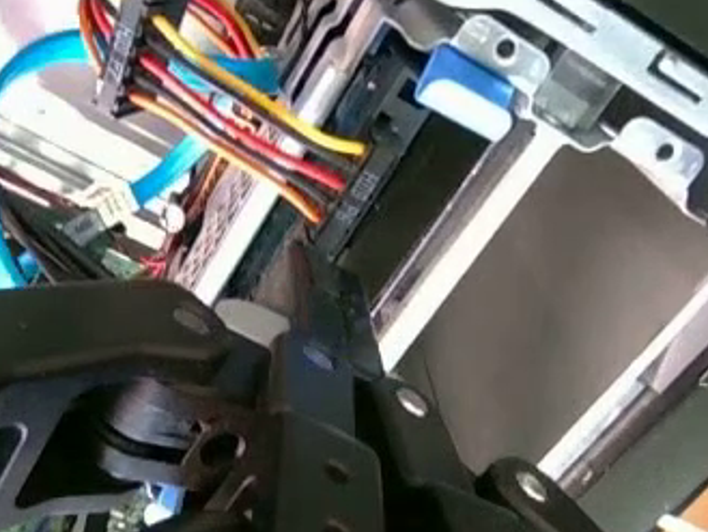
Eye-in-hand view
Q1. What depth does the camera see the spot at column 582, row 526 at?
[A] 7.4 centimetres [B] 11.5 centimetres
A1. [B]

Q2. Camera-wise, the spot at column 328, row 438 or the spot at column 474, row 438, which is closer?
[A] the spot at column 328, row 438 [B] the spot at column 474, row 438
A2. [A]

Q3. Depth to the spot at column 41, row 302, please.
[A] 3.9 centimetres [B] 6.2 centimetres [C] 9.7 centimetres
A3. [C]

Q4. From where the camera is, is the spot at column 528, row 490 the more distant one compared to the spot at column 160, row 108?
[A] No [B] Yes
A4. [A]

Q5. How far from the camera would you say the spot at column 483, row 492 is?
[A] 11.7 centimetres [B] 36.7 centimetres [C] 65.0 centimetres [D] 20.7 centimetres
A5. [A]

Q6. Calculate the distance from the spot at column 328, row 438 to the spot at column 41, row 302.
[A] 2.4 centimetres [B] 3.7 centimetres
A6. [B]

